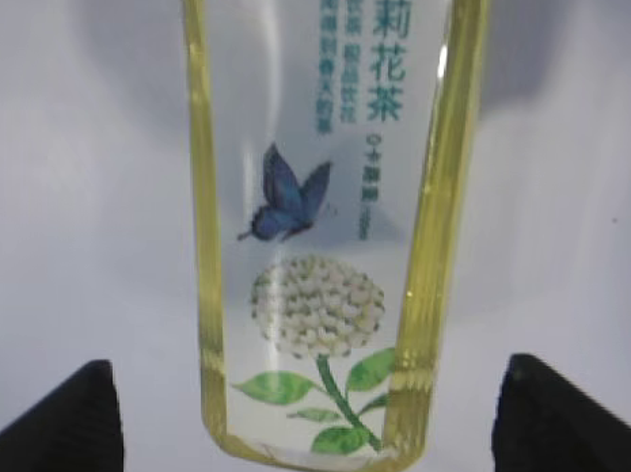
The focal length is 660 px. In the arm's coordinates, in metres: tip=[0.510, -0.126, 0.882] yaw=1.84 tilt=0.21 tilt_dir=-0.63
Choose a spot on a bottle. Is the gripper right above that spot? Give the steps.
Bottle: pixel (320, 195)
Where the gripper would land: (318, 305)
Offset right in the image ≈ 0.000 m
Offset up in the image ≈ 0.025 m
Image right, in the arm's axes = (cos(yaw), sin(yaw)) = (cos(1.84), sin(1.84)) = (-0.266, 0.964)
Image up, in the arm's axes = (-sin(yaw), cos(yaw)) = (-0.964, -0.266)
Move = offset right * image right + offset up * image up = 0.000 * (-0.266, 0.964) + 0.025 * (-0.964, -0.266) = (-0.024, -0.007) m
New position = tip + move = (0.510, -0.126) + (-0.024, -0.007) = (0.486, -0.133) m
Distance to move = sqrt((-0.024)^2 + (-0.007)^2) = 0.025 m
Lined up (within 0.02 m)? 0.025 >= 0.02, so no
